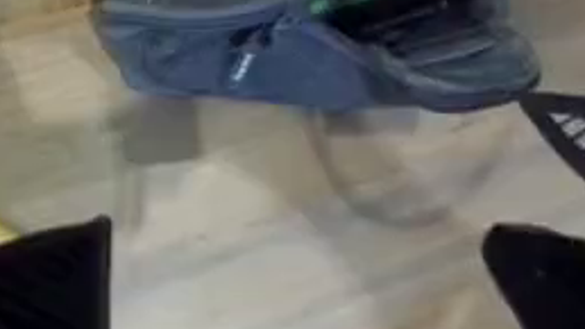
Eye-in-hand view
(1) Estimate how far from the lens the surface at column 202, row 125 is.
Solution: 453 millimeters
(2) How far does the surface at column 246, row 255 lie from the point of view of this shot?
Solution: 480 millimeters
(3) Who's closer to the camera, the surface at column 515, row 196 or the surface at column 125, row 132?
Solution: the surface at column 125, row 132
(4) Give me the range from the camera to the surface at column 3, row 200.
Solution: 400 millimeters
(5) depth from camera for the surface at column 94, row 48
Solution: 414 millimeters
